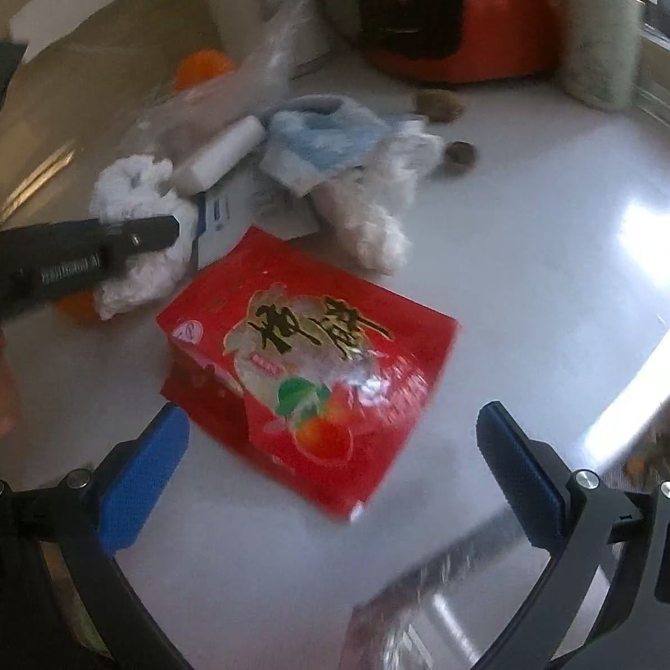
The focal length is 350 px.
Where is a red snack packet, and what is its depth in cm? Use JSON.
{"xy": [303, 365], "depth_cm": 13.3}
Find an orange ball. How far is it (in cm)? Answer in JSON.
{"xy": [206, 65], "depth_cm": 21.4}
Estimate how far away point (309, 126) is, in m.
0.187
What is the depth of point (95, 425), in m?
0.157
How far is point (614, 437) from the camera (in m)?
0.102
